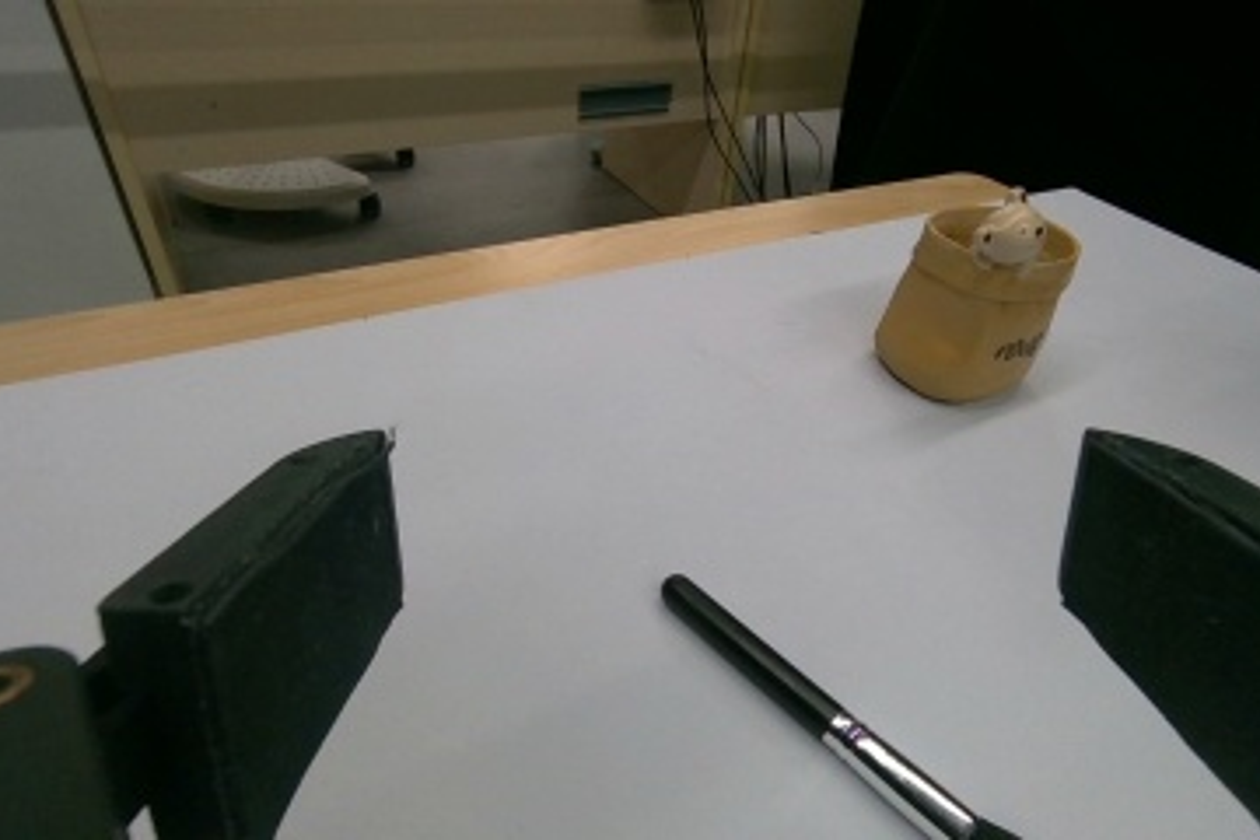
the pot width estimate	74 mm
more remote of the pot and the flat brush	The pot
